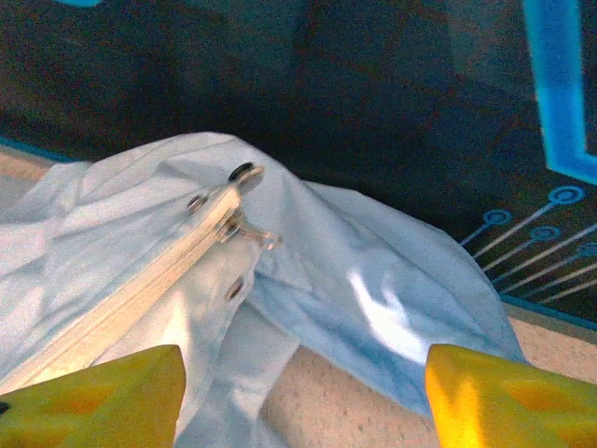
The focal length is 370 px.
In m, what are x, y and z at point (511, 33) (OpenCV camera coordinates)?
(0.093, -0.085, 0.159)

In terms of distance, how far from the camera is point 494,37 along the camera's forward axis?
161 mm

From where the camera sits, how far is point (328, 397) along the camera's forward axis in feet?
0.847

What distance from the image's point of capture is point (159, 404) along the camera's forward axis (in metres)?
0.079

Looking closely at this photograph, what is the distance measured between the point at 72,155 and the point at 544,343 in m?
0.435

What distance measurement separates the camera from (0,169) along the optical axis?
28.9 centimetres

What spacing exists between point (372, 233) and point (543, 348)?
21.5 cm

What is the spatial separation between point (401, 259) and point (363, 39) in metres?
0.116

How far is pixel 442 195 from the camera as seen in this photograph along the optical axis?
257mm

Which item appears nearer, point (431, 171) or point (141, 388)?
point (141, 388)

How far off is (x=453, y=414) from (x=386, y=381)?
0.160 meters

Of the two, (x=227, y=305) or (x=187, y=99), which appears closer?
(x=227, y=305)

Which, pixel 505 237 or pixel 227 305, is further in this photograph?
pixel 505 237

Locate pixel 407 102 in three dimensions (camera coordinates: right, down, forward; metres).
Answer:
(0.059, -0.068, 0.198)

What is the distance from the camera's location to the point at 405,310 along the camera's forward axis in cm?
19.0

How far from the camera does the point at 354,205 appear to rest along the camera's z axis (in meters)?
0.245

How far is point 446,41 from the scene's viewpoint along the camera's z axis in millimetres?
167
